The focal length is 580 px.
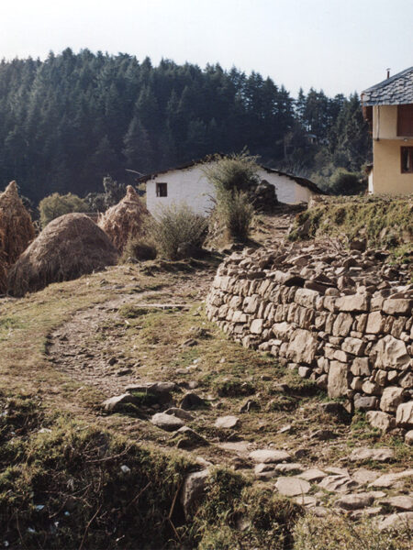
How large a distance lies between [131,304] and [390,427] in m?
6.23

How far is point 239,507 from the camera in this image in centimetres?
371

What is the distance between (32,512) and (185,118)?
250ft

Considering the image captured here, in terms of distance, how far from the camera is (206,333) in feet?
26.0

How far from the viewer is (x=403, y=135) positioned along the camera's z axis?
745 inches

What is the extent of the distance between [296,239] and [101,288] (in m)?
4.25

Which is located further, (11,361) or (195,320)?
(195,320)

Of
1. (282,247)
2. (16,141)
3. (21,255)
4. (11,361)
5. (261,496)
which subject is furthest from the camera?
(16,141)

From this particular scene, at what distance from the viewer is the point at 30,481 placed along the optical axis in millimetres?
3979

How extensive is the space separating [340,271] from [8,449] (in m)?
4.37

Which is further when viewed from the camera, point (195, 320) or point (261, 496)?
point (195, 320)

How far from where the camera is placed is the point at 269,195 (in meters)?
22.4

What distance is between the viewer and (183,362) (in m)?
6.88

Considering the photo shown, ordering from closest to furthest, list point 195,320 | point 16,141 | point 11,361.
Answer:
point 11,361, point 195,320, point 16,141

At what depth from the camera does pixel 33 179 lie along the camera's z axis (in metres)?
67.5

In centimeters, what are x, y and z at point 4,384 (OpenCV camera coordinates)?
(-194, 105, 553)

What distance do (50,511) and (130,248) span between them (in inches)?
485

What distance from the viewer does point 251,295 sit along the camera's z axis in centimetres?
756

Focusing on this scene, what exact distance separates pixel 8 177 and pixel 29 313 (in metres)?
59.7

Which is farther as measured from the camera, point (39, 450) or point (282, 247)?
point (282, 247)

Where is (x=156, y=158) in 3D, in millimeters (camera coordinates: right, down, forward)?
(-6350, -14854, 73312)

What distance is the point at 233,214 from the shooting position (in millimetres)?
16344

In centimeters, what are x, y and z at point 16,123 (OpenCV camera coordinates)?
(-2426, -1935, 7356)
